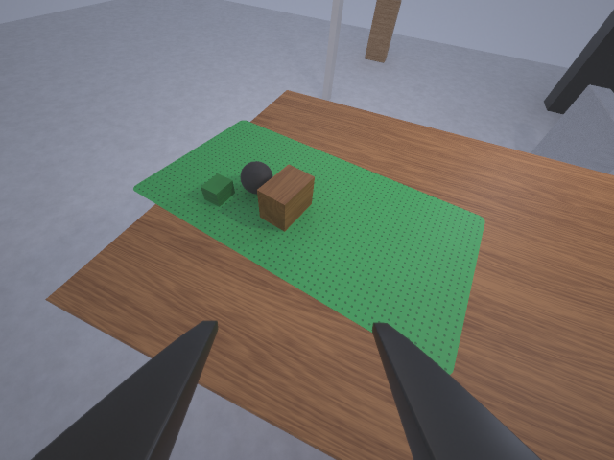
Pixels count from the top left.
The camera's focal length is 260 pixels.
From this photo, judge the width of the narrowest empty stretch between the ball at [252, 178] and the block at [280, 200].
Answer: about 0.018m
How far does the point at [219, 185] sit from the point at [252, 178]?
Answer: about 0.059m
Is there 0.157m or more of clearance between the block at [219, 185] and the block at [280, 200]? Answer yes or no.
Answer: no
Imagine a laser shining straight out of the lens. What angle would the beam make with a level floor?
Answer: about 51 deg
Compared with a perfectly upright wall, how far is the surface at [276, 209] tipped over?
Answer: about 0 deg
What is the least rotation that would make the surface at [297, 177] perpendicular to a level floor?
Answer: about 90 deg
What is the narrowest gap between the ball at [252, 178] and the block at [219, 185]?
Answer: about 0.013m
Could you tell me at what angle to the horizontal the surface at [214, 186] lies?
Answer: about 1 deg
